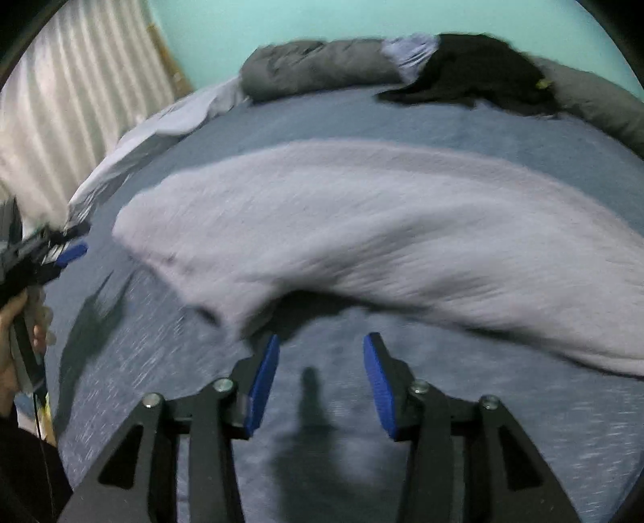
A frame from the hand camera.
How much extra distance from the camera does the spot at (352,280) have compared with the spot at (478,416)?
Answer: My estimate is 9.6cm.
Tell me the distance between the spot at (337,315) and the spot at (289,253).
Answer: I'd say 5.3cm.
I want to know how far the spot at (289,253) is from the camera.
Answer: I'd say 16.3cm.
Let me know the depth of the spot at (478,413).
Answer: About 6.1cm.
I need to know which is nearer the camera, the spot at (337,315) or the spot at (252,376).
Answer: The spot at (252,376) is nearer.
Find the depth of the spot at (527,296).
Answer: It's 10.9cm away.
